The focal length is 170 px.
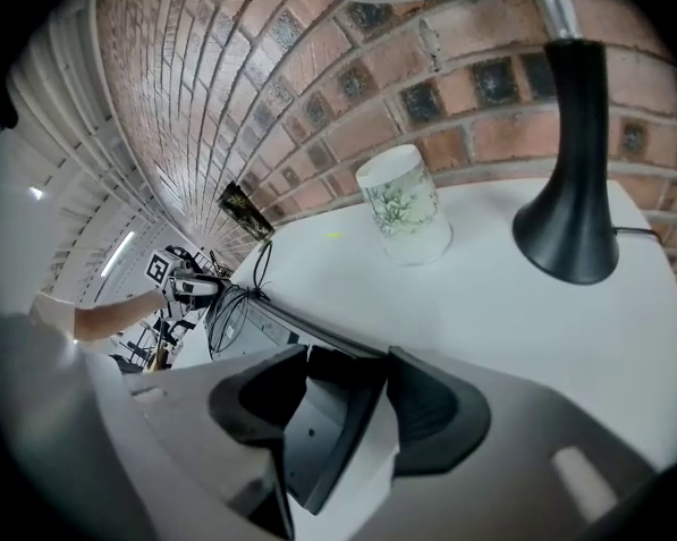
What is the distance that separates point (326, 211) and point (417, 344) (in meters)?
0.34

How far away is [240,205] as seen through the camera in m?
0.44

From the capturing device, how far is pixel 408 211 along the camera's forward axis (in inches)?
4.63

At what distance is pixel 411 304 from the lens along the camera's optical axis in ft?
0.44

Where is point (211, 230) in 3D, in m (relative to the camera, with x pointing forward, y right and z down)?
(1.361, -1.172, -0.350)

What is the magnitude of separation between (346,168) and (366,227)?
11.3 cm

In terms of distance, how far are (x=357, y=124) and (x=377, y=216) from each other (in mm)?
160

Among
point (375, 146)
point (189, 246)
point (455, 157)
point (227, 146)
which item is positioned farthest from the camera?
point (189, 246)

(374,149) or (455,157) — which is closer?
(455,157)

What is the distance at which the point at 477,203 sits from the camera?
145 mm

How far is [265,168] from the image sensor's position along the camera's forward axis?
353 mm

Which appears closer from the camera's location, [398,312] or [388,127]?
[398,312]

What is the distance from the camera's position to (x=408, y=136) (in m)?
0.17

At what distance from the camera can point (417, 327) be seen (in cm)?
11.9

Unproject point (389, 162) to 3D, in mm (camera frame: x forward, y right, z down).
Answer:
(110, 37, -79)

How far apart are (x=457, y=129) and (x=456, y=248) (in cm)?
14.1

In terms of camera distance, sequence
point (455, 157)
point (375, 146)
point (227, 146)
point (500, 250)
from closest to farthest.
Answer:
1. point (500, 250)
2. point (455, 157)
3. point (375, 146)
4. point (227, 146)

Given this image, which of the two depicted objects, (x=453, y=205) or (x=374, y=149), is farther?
(x=374, y=149)

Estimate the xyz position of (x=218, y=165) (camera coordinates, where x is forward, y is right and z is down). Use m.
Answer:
(0.434, -0.392, -0.332)

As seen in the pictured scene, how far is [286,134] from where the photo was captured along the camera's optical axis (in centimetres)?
24.8

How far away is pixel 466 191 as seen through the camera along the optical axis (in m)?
0.17

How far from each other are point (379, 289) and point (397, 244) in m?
0.05

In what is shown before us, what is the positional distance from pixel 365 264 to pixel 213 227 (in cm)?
149.1
